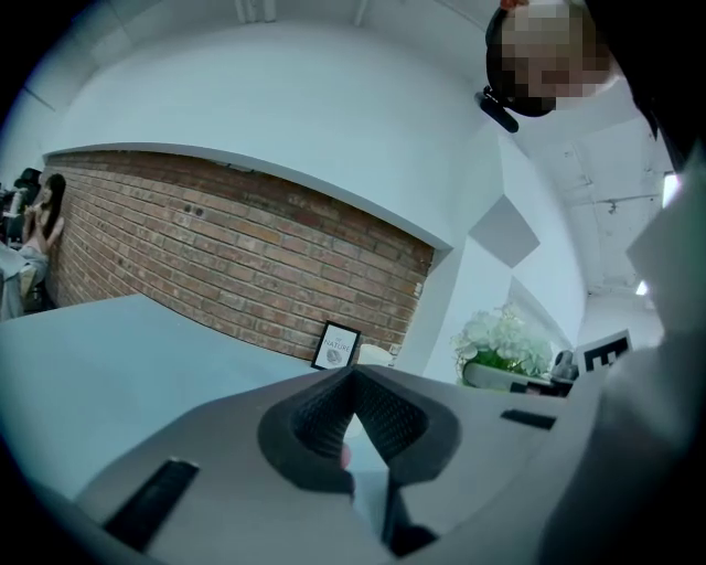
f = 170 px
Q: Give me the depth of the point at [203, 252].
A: 544 millimetres.
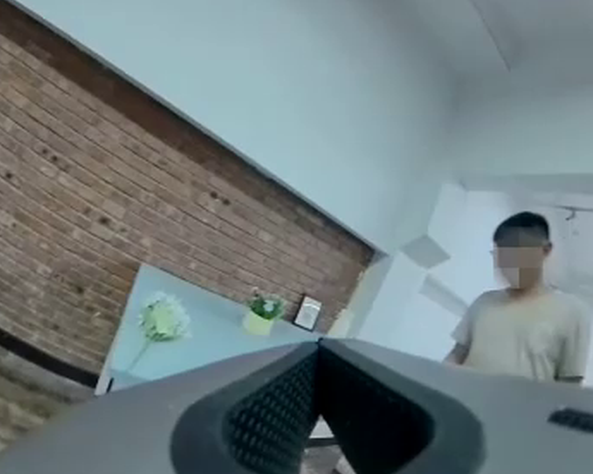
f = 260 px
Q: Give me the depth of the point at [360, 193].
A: 1502 millimetres.
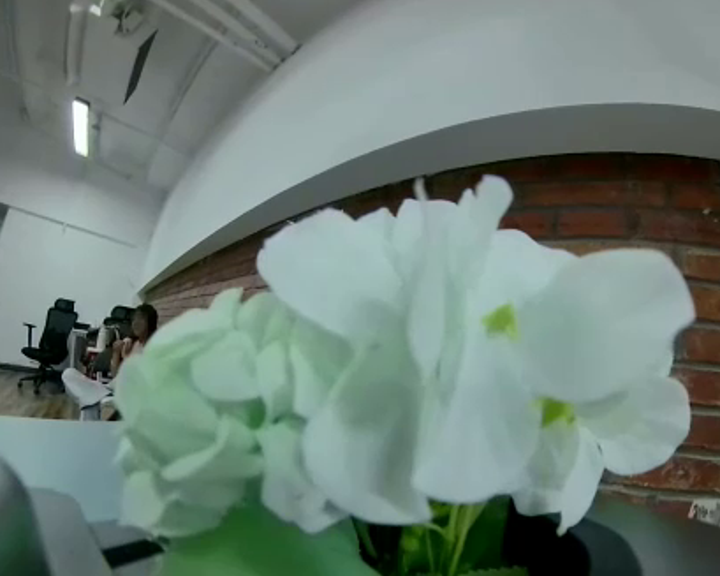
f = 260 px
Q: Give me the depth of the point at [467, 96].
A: 384 millimetres.
